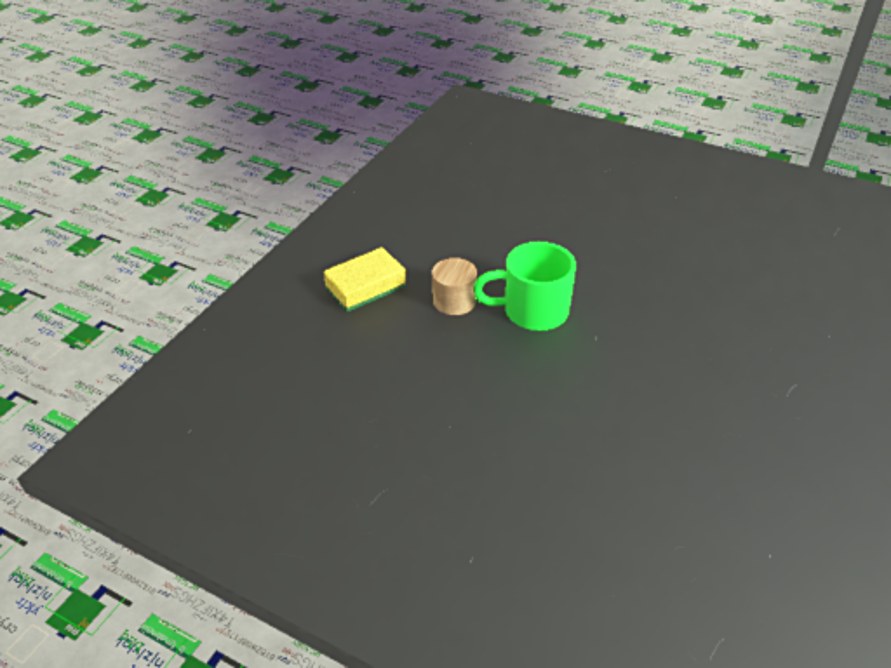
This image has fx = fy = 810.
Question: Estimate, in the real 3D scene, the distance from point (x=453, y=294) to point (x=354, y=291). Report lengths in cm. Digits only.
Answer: 12.7

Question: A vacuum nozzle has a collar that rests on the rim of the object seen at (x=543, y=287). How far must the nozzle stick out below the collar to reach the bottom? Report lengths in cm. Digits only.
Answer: 7.2

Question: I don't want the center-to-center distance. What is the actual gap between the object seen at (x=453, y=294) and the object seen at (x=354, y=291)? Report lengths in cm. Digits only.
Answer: 4.3

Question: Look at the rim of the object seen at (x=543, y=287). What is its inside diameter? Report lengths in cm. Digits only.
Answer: 7.5

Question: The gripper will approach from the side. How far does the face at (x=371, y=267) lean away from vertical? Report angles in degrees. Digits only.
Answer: 90

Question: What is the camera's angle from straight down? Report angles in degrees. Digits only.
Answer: 47

